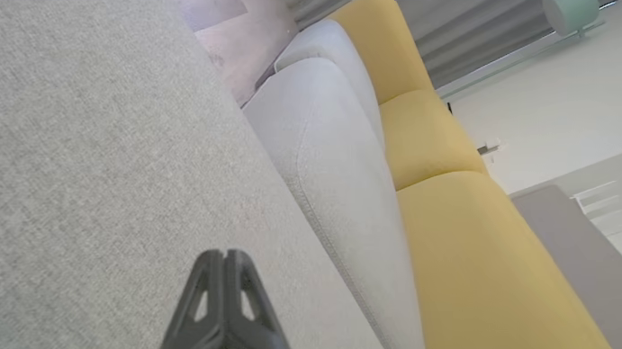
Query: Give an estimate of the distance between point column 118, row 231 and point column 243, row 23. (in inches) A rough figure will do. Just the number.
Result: 82
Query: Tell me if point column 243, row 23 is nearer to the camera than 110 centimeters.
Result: no
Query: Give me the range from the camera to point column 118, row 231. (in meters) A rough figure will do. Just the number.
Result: 0.17
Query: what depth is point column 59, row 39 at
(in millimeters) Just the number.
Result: 194
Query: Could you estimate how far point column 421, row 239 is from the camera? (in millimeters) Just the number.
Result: 1405
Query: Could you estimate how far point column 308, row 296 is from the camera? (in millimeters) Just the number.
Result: 331
